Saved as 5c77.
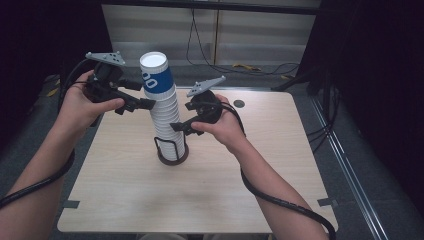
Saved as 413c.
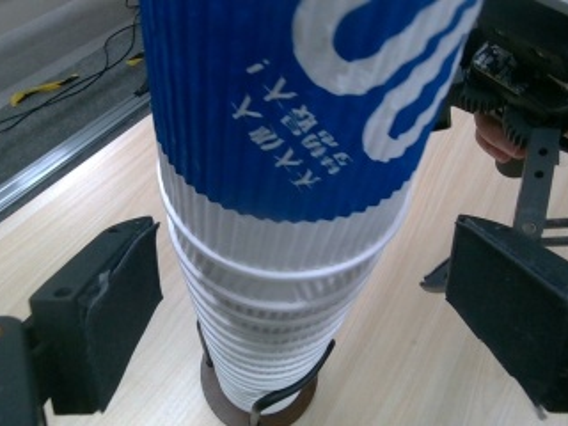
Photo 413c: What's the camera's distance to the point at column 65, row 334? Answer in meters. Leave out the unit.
0.064

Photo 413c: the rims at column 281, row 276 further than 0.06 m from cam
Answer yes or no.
yes

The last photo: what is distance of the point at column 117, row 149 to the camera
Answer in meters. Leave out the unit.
0.511

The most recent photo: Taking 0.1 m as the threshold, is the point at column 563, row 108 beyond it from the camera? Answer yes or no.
yes

